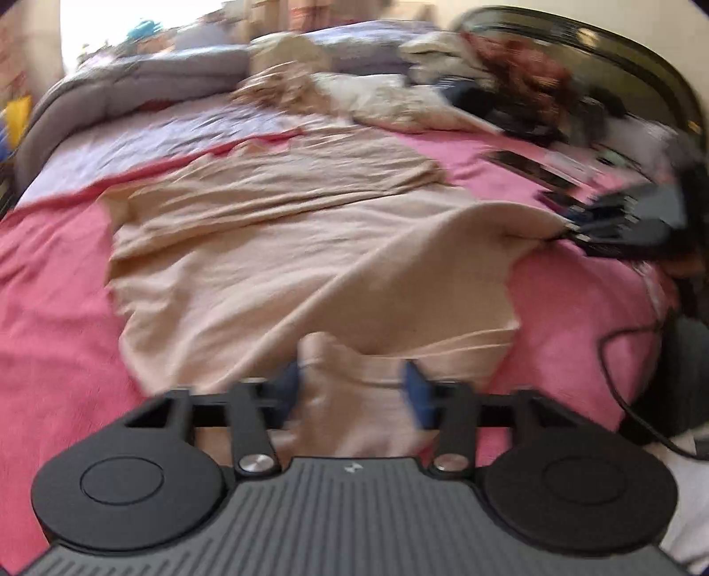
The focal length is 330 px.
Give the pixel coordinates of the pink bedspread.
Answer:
(53, 275)

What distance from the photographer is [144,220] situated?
0.874ft

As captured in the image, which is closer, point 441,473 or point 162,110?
point 441,473

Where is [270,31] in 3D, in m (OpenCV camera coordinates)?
(-0.589, -1.793, 1.728)

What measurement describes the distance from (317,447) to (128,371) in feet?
0.405

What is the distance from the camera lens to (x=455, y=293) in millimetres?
216

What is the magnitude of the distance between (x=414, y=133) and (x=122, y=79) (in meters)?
0.799

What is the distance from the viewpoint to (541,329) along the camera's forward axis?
0.688 feet

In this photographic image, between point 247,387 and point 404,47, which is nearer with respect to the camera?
point 247,387

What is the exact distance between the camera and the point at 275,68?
0.662m

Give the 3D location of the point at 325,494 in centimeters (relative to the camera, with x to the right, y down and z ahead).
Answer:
(-0.5, 3.7, 5.1)

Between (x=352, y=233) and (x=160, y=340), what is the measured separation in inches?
6.76

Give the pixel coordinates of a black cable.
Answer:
(610, 381)

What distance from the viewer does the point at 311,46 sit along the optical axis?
83.1cm

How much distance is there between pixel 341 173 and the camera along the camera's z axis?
14.22 inches

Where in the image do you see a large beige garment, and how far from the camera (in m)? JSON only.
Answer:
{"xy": [288, 248], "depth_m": 0.256}

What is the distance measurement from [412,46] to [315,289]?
2.936 ft

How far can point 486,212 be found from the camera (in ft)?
0.801

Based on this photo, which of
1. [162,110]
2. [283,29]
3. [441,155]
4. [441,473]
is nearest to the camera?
[441,473]

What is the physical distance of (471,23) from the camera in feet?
4.176
